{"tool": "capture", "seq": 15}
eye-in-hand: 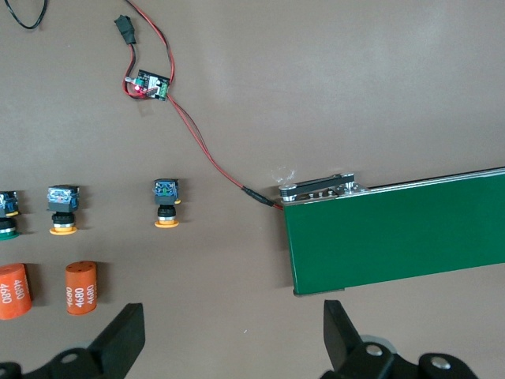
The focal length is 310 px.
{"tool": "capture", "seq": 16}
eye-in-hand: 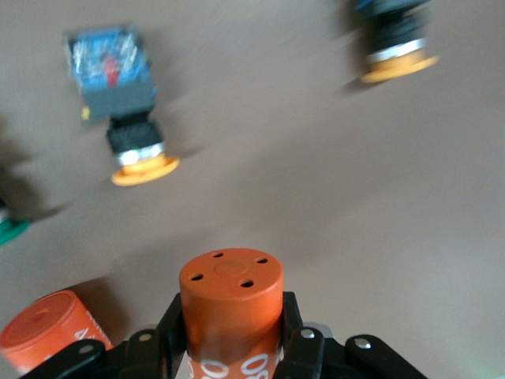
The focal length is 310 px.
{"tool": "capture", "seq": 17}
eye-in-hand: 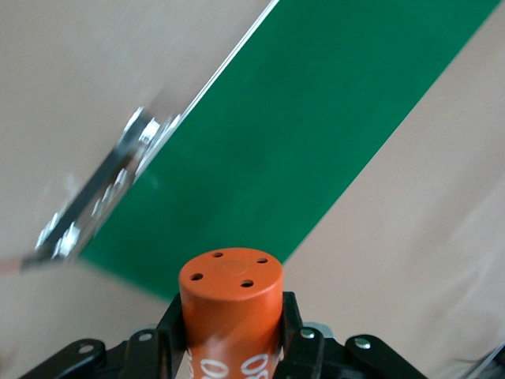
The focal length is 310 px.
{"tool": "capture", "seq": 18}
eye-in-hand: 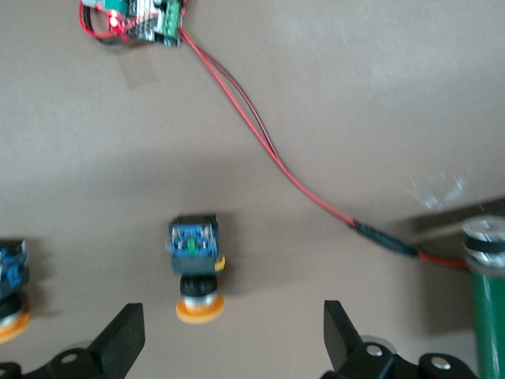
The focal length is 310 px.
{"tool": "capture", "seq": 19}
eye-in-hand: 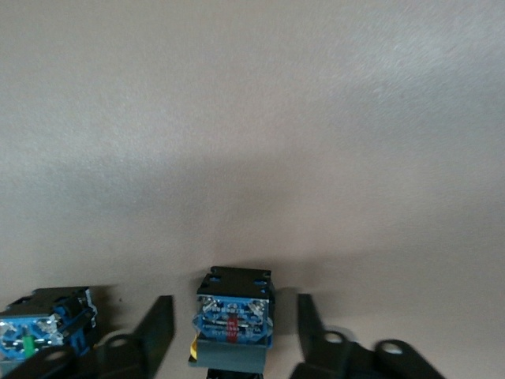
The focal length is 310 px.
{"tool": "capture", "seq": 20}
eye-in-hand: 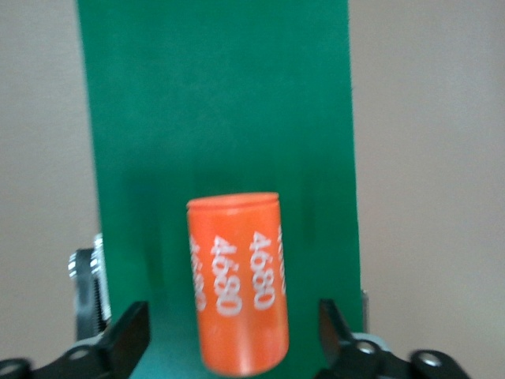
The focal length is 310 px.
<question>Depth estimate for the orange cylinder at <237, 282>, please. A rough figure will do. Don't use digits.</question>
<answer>five inches</answer>
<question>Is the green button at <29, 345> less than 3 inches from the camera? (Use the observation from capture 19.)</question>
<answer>no</answer>
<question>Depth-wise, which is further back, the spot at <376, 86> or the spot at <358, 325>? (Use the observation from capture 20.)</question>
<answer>the spot at <376, 86></answer>
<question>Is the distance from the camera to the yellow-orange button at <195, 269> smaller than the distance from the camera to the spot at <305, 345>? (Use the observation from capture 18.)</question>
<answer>yes</answer>
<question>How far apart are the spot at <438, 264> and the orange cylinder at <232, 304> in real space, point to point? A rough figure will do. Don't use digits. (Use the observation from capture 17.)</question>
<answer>eighteen inches</answer>
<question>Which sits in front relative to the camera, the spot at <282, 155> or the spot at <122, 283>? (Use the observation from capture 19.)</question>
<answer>the spot at <282, 155></answer>
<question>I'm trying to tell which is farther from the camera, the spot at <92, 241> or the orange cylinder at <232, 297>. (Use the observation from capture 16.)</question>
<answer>the spot at <92, 241></answer>
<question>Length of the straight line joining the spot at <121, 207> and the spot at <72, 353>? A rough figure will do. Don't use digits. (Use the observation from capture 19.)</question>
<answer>three inches</answer>
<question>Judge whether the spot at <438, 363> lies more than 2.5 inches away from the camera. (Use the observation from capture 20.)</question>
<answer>yes</answer>
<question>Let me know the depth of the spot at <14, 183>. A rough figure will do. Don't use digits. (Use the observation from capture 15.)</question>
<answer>twenty inches</answer>
